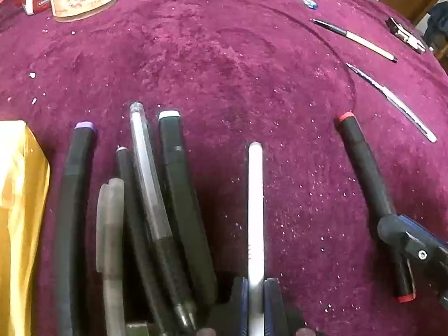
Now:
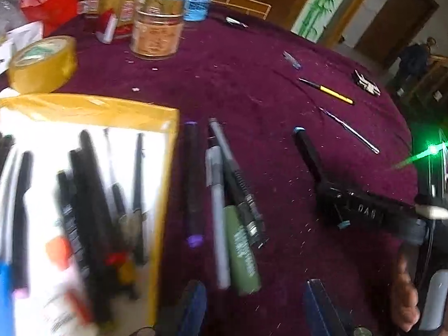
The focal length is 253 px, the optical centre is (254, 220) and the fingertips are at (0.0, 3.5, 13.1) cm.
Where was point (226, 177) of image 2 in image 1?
[134, 255]
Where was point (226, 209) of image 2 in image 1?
[130, 331]
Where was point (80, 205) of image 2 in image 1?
out of view
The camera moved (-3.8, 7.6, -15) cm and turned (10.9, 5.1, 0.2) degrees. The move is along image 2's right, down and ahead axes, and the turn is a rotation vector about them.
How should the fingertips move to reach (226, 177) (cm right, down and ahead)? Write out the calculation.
Same point in image 1: (134, 255)
Lens distortion: noticeable, but triangulation still works here
With the camera's turn undone = (134, 255) rotated by (-10.9, -5.1, -0.2) degrees = (99, 310)
Shift in y = 310 - 177 = 133 px
Pixels from centre = 310 - 220 = 90 px
Depth = (focal length * move down - pixels from centre * move ahead) / shift = (253 * 7.6 - 90 * (-15)) / 133 = (1922.8 - (-1350)) / 133 = 3272.8 / 133 = 24.6 cm
Right of the camera = (x - centre x) * depth / focal length = (226 - 254) * 24.6 / 253 = -2.7 cm
Down from the camera = (y - centre y) * depth / focal length = (177 - 220) * 24.6 / 253 = -4.2 cm
Offset = (right, down, depth) - fingertips = (-2.7, -4.2, 24.6) - (0.0, 3.5, 13.1) = (-2.7, -7.7, 11.5) cm
Is that point where the fingertips would close? no
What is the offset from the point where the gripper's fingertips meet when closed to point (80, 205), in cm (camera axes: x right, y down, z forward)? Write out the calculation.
Same point in image 1: out of view, so can't triangulate
Depth by eye ≈ 16.6 cm
Right of the camera ≈ -13.8 cm
Down from the camera ≈ -1.2 cm
Offset = (right, down, depth) - fingertips = (-13.8, -1.2, 16.6) - (0.0, 3.5, 13.1) = (-13.8, -4.7, 3.5) cm
Is that point where the fingertips would close? no
